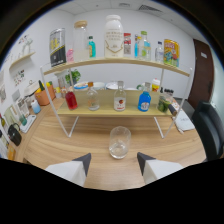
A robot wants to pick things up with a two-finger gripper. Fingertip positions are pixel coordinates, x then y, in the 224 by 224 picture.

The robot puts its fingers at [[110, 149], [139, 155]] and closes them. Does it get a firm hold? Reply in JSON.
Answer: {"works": false, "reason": "slips"}

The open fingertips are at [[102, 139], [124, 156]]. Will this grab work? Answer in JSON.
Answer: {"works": false, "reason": "slips"}

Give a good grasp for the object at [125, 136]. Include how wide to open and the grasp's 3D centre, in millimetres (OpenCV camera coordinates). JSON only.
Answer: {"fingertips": [[107, 138], [133, 140]], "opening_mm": 84, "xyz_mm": [26, 86, 266]}

